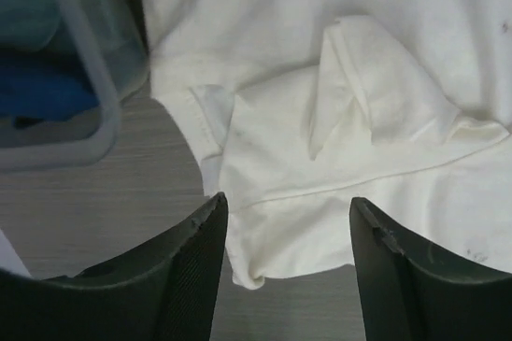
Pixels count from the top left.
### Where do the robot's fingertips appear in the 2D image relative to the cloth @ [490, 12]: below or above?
below

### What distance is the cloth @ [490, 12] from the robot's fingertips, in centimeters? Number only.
17.1

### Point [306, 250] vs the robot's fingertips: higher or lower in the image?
lower

